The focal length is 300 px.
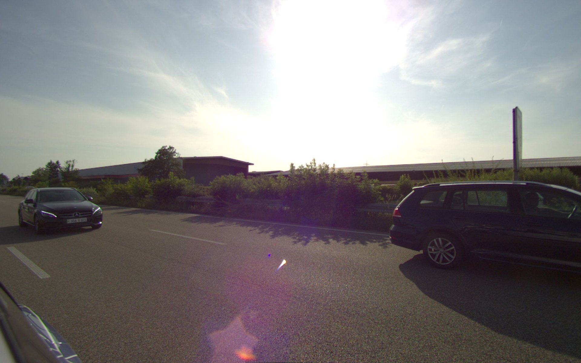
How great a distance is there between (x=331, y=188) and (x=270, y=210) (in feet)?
8.96

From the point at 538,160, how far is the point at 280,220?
64.9 metres

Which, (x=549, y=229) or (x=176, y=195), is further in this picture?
(x=176, y=195)

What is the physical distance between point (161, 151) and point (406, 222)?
67431 millimetres

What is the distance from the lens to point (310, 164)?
1236 centimetres

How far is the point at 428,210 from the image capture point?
208 inches

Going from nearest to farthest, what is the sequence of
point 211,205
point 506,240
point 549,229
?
point 549,229 < point 506,240 < point 211,205

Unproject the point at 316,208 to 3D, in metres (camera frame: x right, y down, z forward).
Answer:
(1.13, 1.03, 11.24)

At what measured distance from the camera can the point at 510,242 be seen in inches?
177

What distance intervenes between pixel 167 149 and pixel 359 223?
64826 mm

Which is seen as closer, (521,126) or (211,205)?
(521,126)

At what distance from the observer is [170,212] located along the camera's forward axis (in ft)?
56.4

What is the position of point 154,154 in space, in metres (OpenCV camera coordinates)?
(-27.68, -5.33, 63.62)

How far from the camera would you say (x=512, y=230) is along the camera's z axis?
446 centimetres

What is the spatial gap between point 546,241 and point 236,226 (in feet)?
28.0

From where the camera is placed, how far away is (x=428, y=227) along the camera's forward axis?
517cm

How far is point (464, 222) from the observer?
4.86 meters

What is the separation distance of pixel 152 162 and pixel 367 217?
65.9 meters

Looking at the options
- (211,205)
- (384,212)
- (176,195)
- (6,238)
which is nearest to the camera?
(384,212)

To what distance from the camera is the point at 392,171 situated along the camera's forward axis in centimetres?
6474

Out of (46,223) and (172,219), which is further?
(172,219)

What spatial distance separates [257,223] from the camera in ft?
37.5

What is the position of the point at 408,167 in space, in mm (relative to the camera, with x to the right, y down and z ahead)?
(28273, -2911, 69926)
